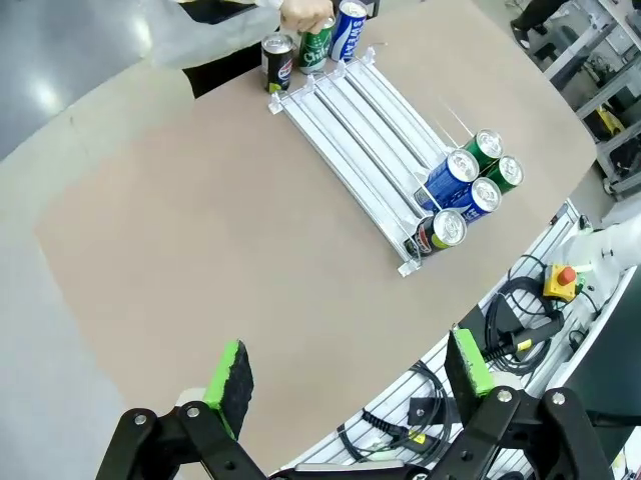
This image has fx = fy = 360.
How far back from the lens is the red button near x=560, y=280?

~71.5 cm.

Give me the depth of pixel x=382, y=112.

~64.5 cm.

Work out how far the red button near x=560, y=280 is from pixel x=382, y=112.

~55.9 cm.

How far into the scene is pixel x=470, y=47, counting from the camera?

~74.4 cm.

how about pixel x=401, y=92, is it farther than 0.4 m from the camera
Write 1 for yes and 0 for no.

1

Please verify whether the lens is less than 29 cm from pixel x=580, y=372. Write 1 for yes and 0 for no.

0

